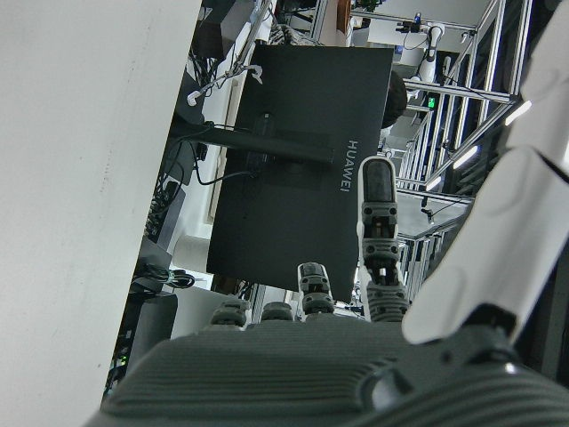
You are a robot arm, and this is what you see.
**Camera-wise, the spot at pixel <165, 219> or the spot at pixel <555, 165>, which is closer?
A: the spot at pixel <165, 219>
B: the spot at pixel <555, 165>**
B

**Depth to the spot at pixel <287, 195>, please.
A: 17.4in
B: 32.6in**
B

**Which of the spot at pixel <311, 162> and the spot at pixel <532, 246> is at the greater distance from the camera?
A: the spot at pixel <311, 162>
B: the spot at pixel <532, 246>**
A

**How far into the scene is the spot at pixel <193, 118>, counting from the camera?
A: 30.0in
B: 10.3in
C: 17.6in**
A

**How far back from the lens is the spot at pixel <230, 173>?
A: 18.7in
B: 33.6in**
B

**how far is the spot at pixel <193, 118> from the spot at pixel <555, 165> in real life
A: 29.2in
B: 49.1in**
A

